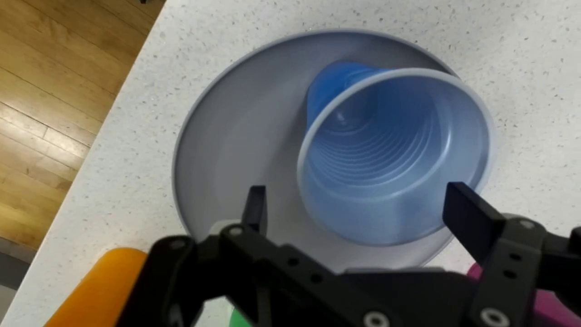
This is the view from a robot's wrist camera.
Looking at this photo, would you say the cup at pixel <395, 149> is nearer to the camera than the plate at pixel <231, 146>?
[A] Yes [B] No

A

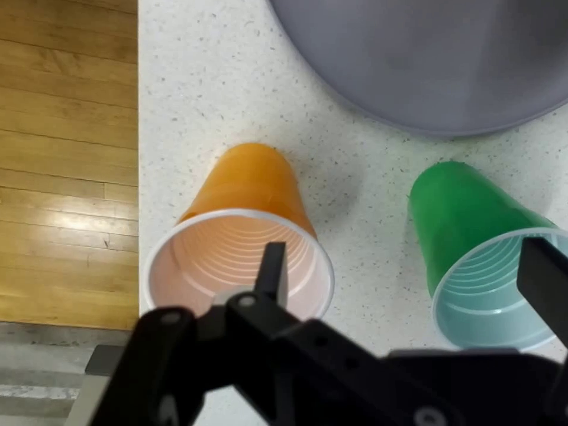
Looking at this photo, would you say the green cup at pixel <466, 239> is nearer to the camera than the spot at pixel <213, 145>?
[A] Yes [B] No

A

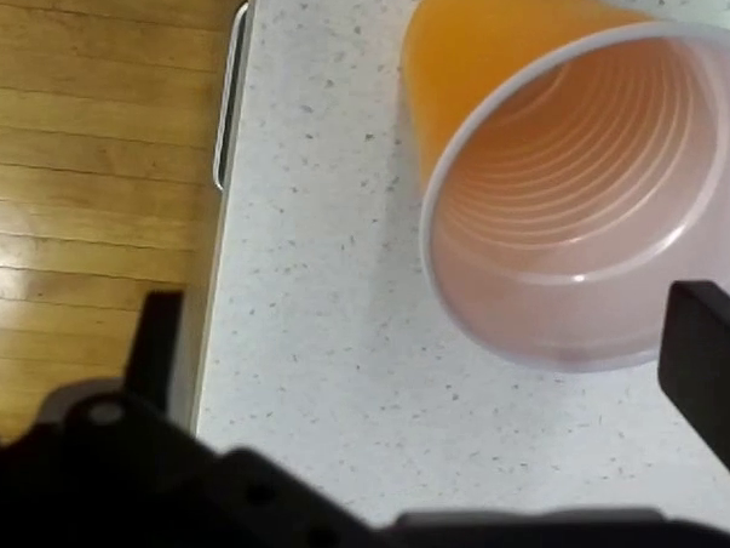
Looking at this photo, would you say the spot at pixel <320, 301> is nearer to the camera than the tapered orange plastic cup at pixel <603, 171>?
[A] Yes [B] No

B

